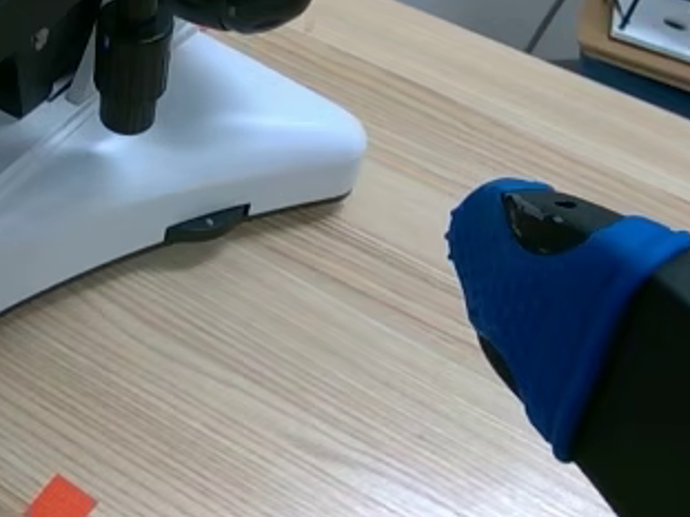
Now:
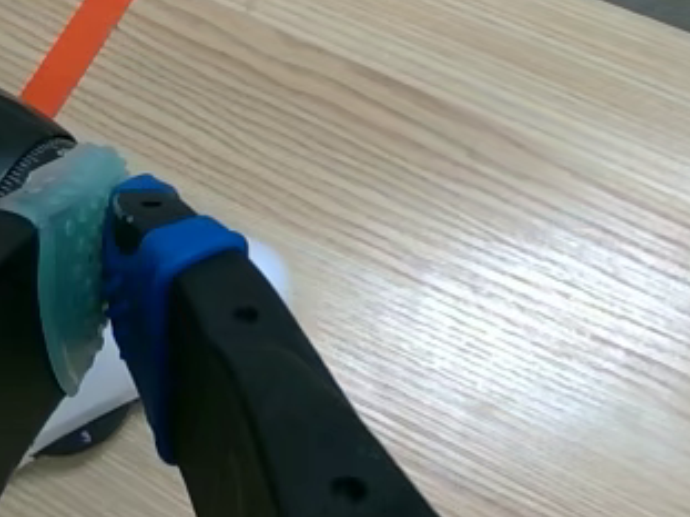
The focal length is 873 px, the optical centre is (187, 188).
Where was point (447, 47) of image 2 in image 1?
[448, 71]
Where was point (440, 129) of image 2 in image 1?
[448, 112]
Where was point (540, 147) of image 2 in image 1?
[518, 131]
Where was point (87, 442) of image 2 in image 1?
[211, 231]
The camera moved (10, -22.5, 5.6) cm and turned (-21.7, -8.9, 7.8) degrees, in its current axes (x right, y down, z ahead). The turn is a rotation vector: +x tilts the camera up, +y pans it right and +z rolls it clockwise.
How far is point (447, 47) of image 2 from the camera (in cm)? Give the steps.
In image 1: (448, 71)
Lens distortion: small
With the camera's turn undone = (448, 71) rotated by (21.7, 8.9, -7.8) degrees = (610, -380)
Shift in y = -380 − 47 = -427 px
Pixels from centre = -380 − 188 = -568 px
Depth = (focal length × move down − pixels from centre × move ahead) ÷ shift = (873 × (-22.5) − (-568) × 5.6) ÷ (-427) = (-19642.5 − (-3180.8)) ÷ (-427) = -16461.7 ÷ (-427) = 38.6 cm
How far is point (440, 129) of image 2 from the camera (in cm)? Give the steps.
In image 1: (448, 112)
Lens distortion: small
With the camera's turn undone = (448, 112) rotated by (21.7, 8.9, -7.8) degrees = (610, -323)
Shift in y = -323 − 129 = -452 px
Pixels from centre = -323 − 188 = -511 px
Depth = (focal length × move down − pixels from centre × move ahead) ÷ shift = (873 × (-22.5) − (-511) × 5.6) ÷ (-452) = (-19642.5 − (-2861.6)) ÷ (-452) = -16780.9 ÷ (-452) = 37.1 cm
